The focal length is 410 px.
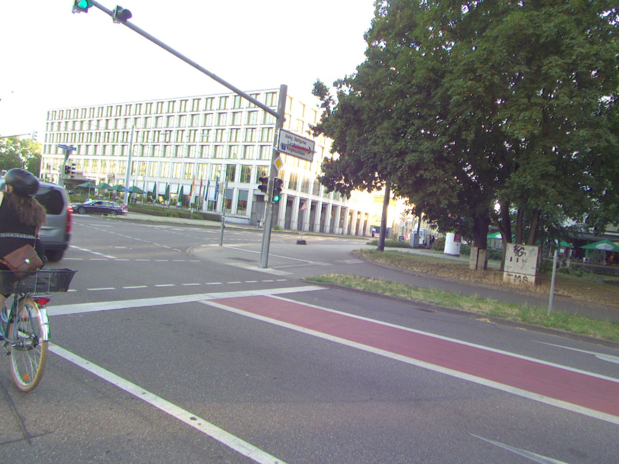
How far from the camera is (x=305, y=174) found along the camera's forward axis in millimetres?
76612

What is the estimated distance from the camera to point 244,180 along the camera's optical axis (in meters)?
72.8

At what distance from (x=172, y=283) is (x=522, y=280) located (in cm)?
1263

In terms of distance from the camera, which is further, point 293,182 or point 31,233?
point 293,182

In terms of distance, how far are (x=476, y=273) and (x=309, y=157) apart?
8.76m

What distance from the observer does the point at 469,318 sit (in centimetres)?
965

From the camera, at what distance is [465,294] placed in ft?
42.9

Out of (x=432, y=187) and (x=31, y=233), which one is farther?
(x=432, y=187)

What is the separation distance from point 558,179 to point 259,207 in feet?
199

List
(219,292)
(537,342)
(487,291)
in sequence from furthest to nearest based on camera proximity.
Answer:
1. (487,291)
2. (219,292)
3. (537,342)

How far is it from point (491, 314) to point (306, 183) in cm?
6882

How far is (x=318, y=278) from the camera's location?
12904mm

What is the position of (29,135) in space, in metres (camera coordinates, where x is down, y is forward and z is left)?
(-7.03, 32.38, 21.17)

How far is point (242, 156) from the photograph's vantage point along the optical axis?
2890 inches

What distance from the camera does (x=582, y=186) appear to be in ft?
48.2

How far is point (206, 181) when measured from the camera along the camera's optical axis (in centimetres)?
7824

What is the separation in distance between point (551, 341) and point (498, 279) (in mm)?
8217

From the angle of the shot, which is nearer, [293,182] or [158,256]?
[158,256]

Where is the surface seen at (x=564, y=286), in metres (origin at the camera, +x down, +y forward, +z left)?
(2.05, 15.33, -10.01)

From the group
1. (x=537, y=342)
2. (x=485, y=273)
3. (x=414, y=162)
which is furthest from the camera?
(x=485, y=273)

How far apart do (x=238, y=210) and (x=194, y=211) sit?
8720 mm

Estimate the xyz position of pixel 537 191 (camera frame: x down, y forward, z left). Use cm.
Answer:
(-122, 1214, -704)

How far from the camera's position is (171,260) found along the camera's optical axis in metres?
14.3
